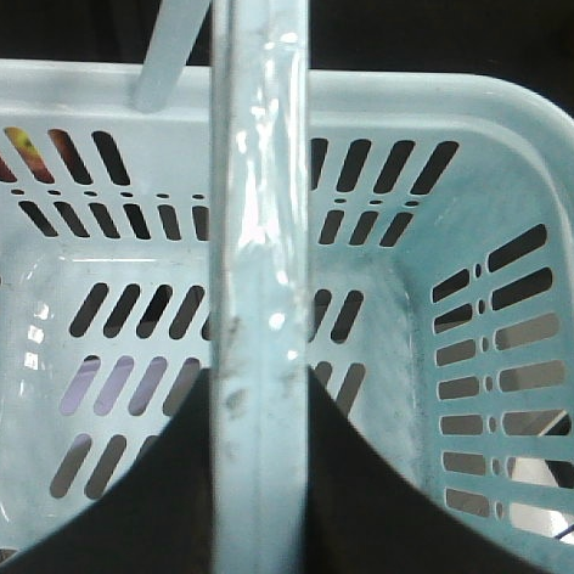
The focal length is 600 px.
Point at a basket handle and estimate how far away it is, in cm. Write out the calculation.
Location: (180, 29)
Edges: (150, 43), (188, 54)
Apparent size = √((188 − 150)² + (54 − 43)²) = 40 px
Real size ≈ 1.1 cm
Distance from the camera = focal length × real size / apparent size = 600 × 1.1 / 40 = 16.5 cm
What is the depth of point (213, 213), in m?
0.092
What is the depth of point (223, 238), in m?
0.090
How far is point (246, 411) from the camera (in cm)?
8.2
